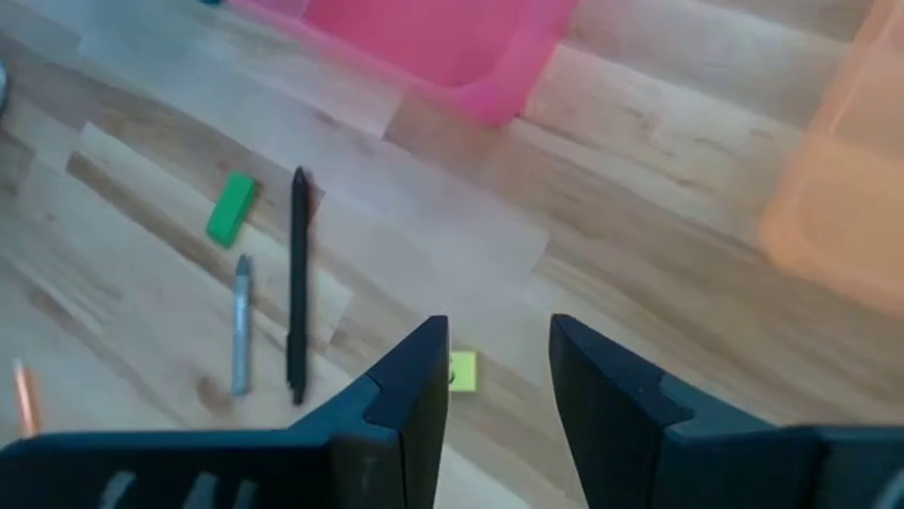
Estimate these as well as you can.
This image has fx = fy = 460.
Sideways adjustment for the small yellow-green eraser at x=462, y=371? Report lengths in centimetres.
left: 1.0cm

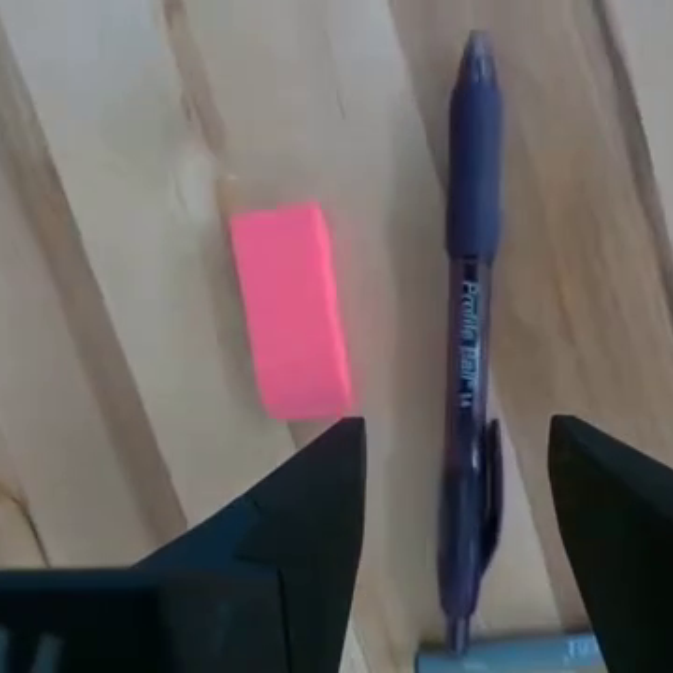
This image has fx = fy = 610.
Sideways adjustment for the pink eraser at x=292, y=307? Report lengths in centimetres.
left: 3.7cm

